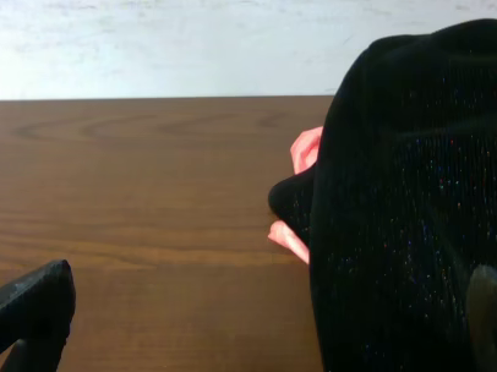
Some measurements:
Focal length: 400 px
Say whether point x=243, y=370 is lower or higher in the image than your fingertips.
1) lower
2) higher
1
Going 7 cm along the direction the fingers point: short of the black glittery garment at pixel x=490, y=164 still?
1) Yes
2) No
1
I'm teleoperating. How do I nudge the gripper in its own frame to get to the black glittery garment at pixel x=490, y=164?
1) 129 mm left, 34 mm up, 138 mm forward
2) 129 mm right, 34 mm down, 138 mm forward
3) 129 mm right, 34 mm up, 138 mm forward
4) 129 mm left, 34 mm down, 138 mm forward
2
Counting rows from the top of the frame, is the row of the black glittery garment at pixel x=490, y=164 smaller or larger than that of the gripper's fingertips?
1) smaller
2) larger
1
